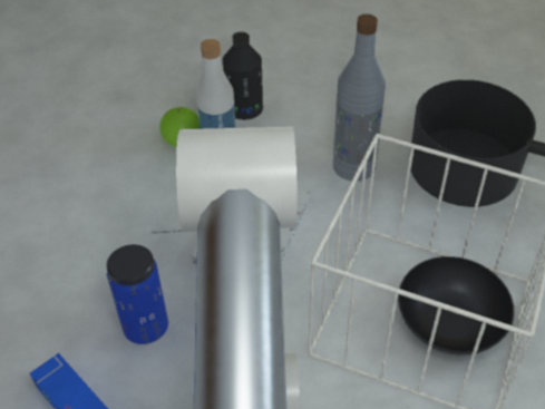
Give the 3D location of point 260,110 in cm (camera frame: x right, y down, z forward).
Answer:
(-2.2, -17.3, 138.7)

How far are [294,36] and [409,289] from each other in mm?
687

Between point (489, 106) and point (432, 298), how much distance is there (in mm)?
397

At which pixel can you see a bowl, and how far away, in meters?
(459, 292), 1.106 meters

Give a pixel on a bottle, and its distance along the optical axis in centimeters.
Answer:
(359, 104), 114.7 centimeters

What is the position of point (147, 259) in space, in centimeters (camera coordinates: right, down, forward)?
(-15.9, 7.0, 97.7)

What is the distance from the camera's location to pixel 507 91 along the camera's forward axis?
1.255m

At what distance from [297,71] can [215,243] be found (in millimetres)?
872

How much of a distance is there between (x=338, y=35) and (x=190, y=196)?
967 millimetres

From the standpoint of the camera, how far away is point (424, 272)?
110.3 cm

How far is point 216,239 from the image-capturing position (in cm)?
66.5

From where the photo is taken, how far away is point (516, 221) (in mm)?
1207

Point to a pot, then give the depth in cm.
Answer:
(484, 134), 134.3 cm

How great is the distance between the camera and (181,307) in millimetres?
1110

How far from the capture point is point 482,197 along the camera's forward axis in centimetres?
121.2

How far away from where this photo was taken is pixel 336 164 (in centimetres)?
127.3

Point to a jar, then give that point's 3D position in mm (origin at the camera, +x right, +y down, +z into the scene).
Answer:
(137, 293), at (-171, 113, 975)

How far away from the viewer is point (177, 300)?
1.118 metres
